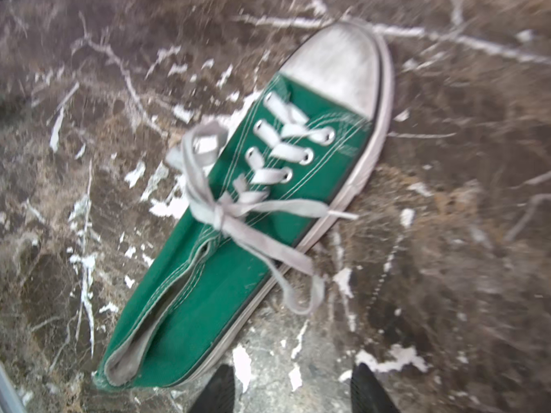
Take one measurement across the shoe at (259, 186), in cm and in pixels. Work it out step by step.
True size ≈ 22.6 cm
Edge pixels: (183, 381), (322, 29)
Apparent size = √((322 - 183)² + (381 - 29)²) = 378 px
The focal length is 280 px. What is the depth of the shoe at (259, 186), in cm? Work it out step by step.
Distance from the camera = focal length · true size / apparent size = 280 · 22.6 / 378 = 16.7 cm
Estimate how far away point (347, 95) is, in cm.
16.8
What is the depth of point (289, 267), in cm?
18.1
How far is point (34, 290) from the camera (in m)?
0.260
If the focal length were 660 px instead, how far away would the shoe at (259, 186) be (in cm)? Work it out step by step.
Distance from the camera = focal length · true size / apparent size = 660 · 22.6 / 378 = 39.5 cm
